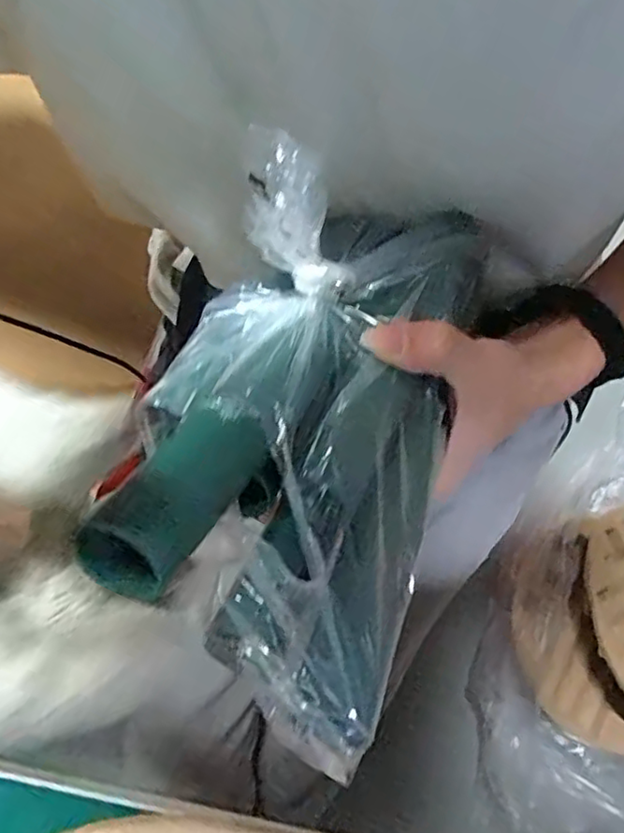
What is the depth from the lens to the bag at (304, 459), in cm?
24.1
